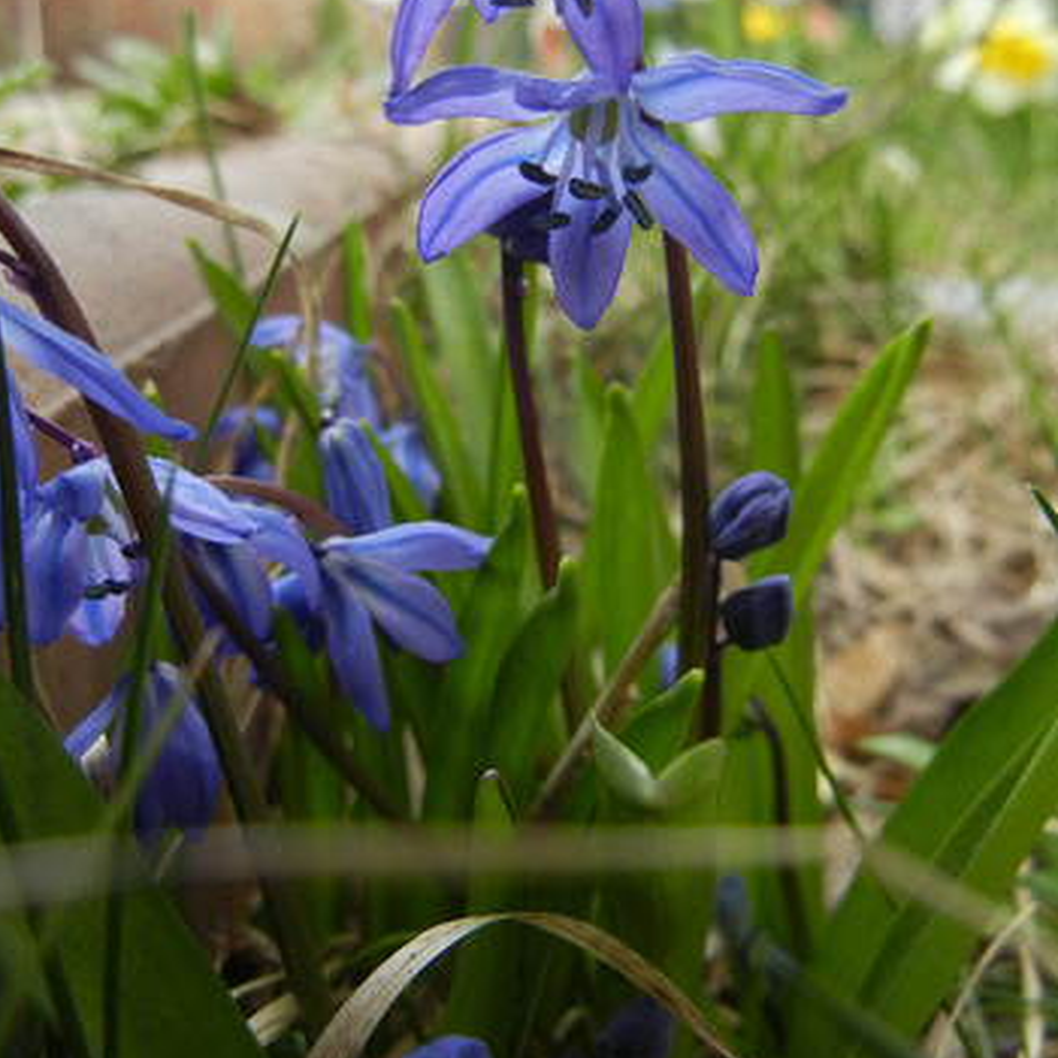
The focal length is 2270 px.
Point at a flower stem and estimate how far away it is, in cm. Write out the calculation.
Location: (693, 485)
Edges: (669, 237), (705, 733)
Span in the image = √((705 - 669)² + (733 - 237)²) = 497 px
Real span ≈ 4.1 cm
Depth = focal length · real span / span in the image = 2270 · 4.1 / 497 = 18.7 cm
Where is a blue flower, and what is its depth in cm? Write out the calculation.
Location: (600, 164)
Edges: (430, 188), (841, 104)
Span in the image = √((841 - 430)² + (188 - 104)²) = 419 px
Real span ≈ 3.3 cm
Depth = focal length · real span / span in the image = 2270 · 3.3 / 419 = 17.9 cm
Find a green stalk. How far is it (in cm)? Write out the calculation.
Location: (533, 460)
Edges: (503, 243), (575, 726)
Span in the image = √((575 - 503)² + (726 - 243)²) = 488 px
Real span ≈ 4.4 cm
Depth = focal length · real span / span in the image = 2270 · 4.4 / 488 = 20.5 cm
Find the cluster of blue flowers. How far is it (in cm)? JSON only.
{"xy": [612, 104], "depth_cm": 17.8}
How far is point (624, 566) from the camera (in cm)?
23.2
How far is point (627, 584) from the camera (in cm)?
23.2
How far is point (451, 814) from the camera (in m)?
0.205
